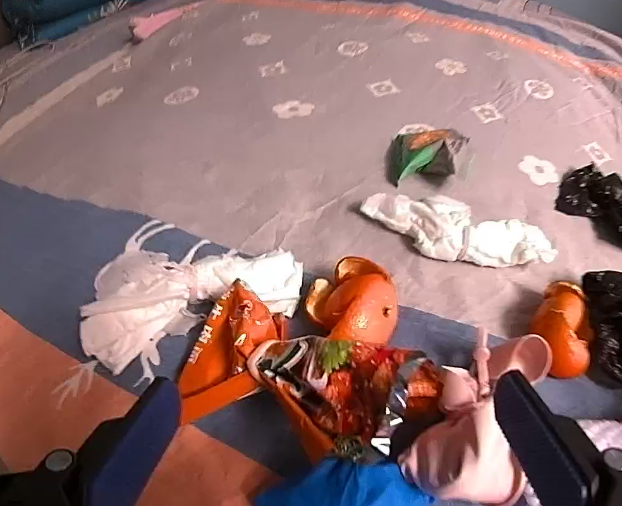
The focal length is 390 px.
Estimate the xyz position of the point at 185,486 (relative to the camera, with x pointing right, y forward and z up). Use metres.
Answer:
(-0.066, 0.164, -0.116)

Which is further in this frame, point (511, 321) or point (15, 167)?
point (15, 167)

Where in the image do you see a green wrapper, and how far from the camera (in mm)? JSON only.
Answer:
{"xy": [425, 152], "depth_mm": 319}

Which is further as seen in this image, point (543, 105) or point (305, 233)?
point (543, 105)

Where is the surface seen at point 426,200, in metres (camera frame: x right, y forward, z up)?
(0.093, 0.302, 0.043)

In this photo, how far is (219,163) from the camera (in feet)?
1.205

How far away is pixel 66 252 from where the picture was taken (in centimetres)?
28.7

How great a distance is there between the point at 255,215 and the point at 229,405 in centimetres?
16.1

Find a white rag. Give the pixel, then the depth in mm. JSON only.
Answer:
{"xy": [172, 304], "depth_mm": 230}

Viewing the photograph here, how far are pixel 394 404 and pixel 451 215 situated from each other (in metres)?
0.174

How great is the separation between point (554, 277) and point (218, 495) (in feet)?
0.900

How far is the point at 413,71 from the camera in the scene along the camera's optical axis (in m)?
0.489

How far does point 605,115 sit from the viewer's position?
41.2 centimetres

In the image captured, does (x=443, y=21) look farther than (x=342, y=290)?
Yes

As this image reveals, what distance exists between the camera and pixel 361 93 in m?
0.456

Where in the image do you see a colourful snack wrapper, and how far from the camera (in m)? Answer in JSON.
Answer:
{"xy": [336, 383], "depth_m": 0.153}

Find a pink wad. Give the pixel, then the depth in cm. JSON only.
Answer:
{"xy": [469, 440], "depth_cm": 14.2}

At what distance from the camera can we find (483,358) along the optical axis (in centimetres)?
19.3

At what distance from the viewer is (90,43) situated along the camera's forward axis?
2.639 ft

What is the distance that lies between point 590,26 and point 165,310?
971 millimetres

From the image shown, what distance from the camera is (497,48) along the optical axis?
54.4 cm
